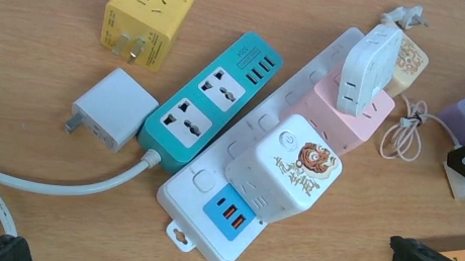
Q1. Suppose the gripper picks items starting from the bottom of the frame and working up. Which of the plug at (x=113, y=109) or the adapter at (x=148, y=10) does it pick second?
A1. the adapter

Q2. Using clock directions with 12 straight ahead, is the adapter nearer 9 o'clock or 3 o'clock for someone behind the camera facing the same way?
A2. 9 o'clock

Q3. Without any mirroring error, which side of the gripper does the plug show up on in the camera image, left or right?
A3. left

